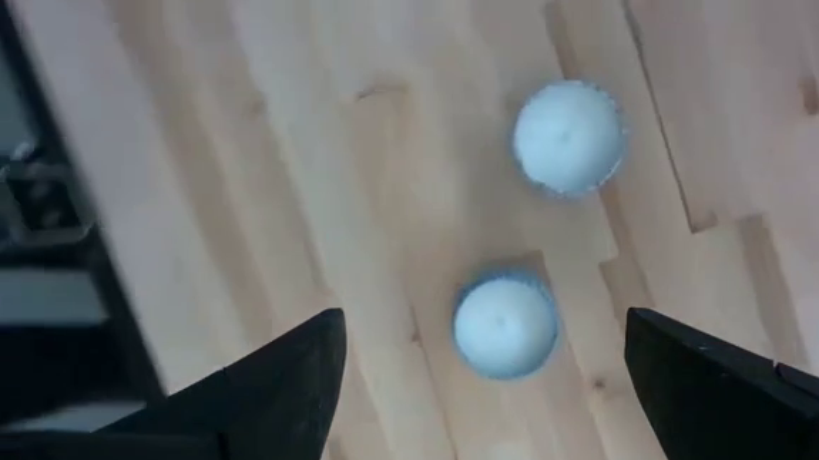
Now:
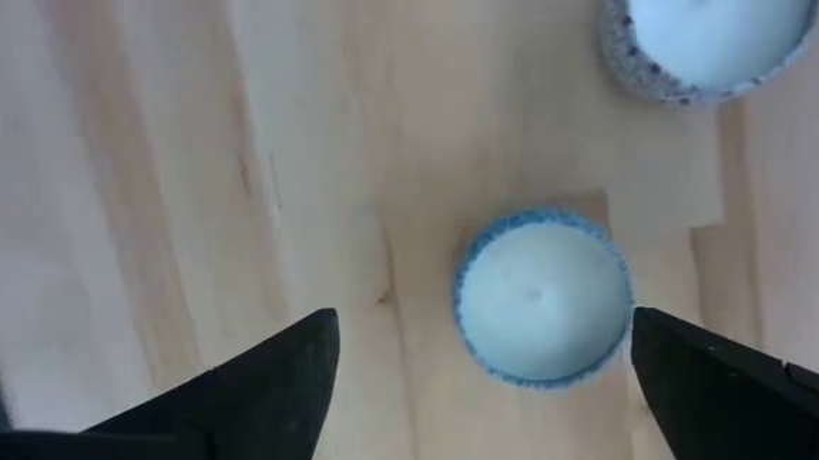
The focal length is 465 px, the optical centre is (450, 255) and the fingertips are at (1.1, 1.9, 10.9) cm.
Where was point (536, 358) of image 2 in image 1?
[509, 362]
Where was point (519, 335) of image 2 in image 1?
[495, 349]
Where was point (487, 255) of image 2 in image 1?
[468, 303]
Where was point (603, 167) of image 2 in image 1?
[534, 237]
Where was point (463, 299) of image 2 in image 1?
[458, 330]
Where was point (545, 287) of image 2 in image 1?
[506, 315]
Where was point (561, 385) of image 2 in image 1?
[525, 375]
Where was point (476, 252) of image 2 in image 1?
[461, 302]
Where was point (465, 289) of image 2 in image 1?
[458, 324]
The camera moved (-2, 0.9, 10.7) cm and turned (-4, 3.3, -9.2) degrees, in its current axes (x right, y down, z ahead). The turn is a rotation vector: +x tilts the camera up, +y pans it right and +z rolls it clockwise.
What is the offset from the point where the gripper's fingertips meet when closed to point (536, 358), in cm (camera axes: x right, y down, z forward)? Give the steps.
In image 1: (509, 362)
Lens distortion: small
Corrected for the turn = (509, 362) rotated by (4, -3.3, 9.2) degrees = (467, 334)
Parallax in x = 467 - 536 = -69 px
Pixels from centre = 467 - 450 = 17 px
Depth = (focal length · move right - pixels from centre · move ahead) / parallax = (465 · (-2) - 17 · 10.7) / (-69) = (-930 - 181.9) / (-69) = -1111.9 / (-69) = 16.1 cm
Right of the camera = (x - centre x) · depth / focal length = (536 - 450) · 16.1 / 465 = 3.0 cm
Down from the camera = (y - centre y) · depth / focal length = (358 - 255) · 16.1 / 465 = 3.6 cm
From the fingertips = (right, down, depth) - fingertips = (3.0, 3.6, 16.1) - (1.1, 1.9, 10.9) = (1.9, 1.7, 5.2) cm
Would the fingertips close on that exact spot? no
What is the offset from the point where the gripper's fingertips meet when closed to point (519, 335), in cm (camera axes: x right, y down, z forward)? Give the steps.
In image 1: (495, 349)
Lens distortion: small
Corrected for the turn = (495, 349) rotated by (4, -3.3, 9.2) degrees = (455, 319)
Parallax in x = 455 - 519 = -64 px
Pixels from centre = 455 - 450 = 5 px
Depth = (focal length · move right - pixels from centre · move ahead) / parallax = (465 · (-2) - 5 · 10.7) / (-64) = (-930 - 53.5) / (-64) = -983.5 / (-64) = 15.4 cm
Right of the camera = (x - centre x) · depth / focal length = (519 - 450) · 15.4 / 465 = 2.3 cm
Down from the camera = (y - centre y) · depth / focal length = (335 - 255) · 15.4 / 465 = 2.6 cm
From the fingertips = (right, down, depth) - fingertips = (2.3, 2.6, 15.4) - (1.1, 1.9, 10.9) = (1.2, 0.7, 4.5) cm
Would the fingertips close on that exact spot? no
